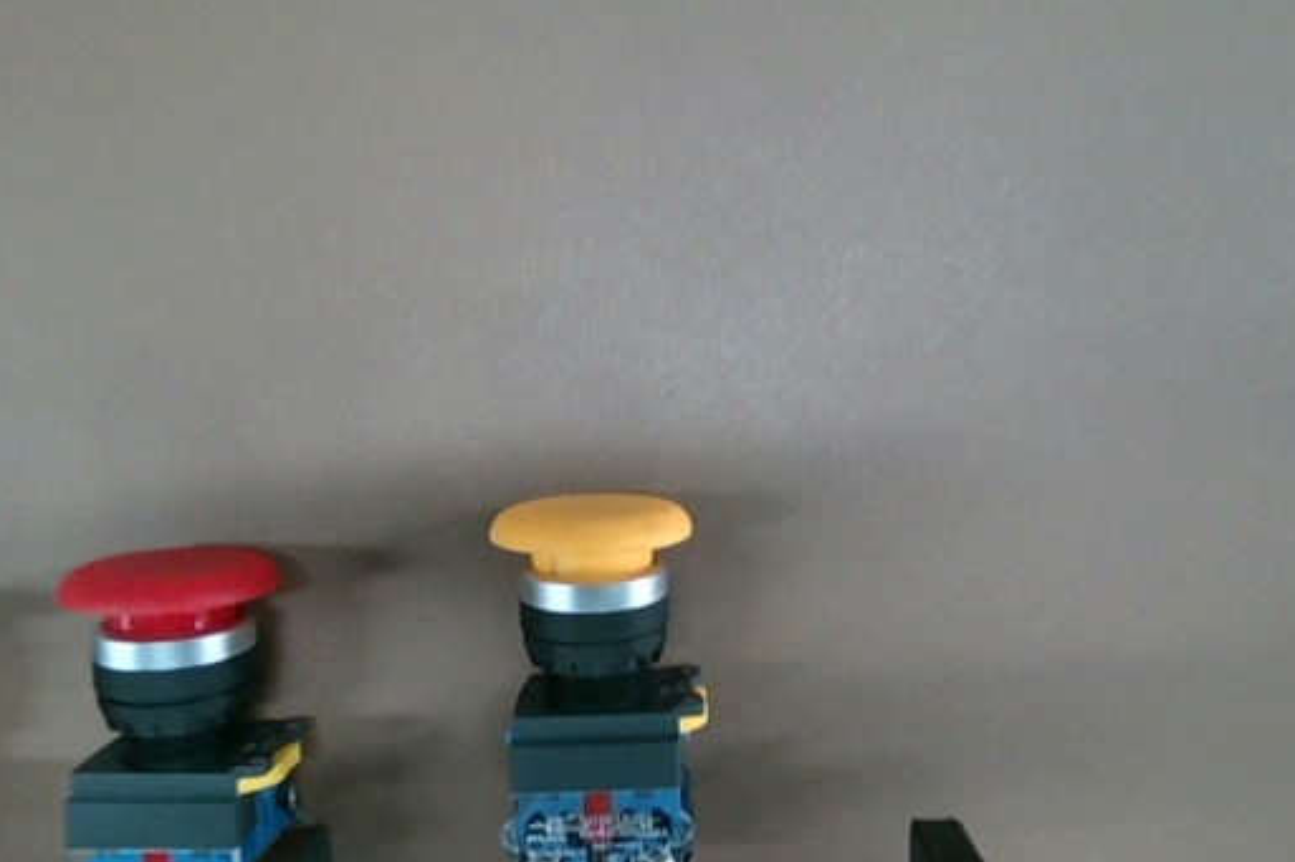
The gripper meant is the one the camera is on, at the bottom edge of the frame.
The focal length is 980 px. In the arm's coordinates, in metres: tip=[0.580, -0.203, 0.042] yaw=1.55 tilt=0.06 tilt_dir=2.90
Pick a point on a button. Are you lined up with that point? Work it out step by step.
Button: at (590, 630)
Going straight down, the gripper lands at: (627, 782)
Gap right in the image ~ -0.007 m
Gap up in the image ~ 0.030 m
Image right, in the arm's axes = (cos(yaw), sin(yaw)) = (cos(1.55), sin(1.55)) = (0.021, 1.000)
Image up, in the arm's axes = (-sin(yaw), cos(yaw)) = (-1.000, 0.021)
Move = gap right * image right + gap up * image up = -0.007 * (0.021, 1.000) + 0.030 * (-1.000, 0.021) = (-0.030, -0.006) m
Goal = tip + move = (0.580, -0.203) + (-0.030, -0.006) = (0.550, -0.209) m
Distance to move = sqrt((-0.030)**2 + (-0.006)**2) = 0.031 m
Lined up (within 0.02 m)? 0.031 >= 0.02, so no
